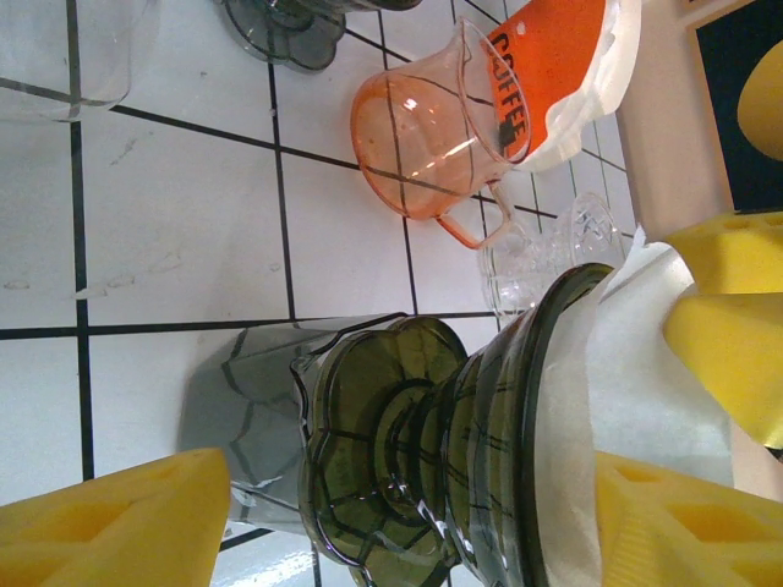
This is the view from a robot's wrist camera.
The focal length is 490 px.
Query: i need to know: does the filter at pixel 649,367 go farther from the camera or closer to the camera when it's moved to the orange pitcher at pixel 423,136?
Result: farther
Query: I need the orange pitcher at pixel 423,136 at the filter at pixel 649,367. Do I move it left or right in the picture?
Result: right
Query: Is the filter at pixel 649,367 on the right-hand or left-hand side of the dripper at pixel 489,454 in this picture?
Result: right
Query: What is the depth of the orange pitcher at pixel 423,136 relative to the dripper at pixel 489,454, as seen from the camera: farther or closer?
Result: farther
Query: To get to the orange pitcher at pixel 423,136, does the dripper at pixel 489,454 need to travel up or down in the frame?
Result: up
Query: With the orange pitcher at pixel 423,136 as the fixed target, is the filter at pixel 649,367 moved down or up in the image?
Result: up
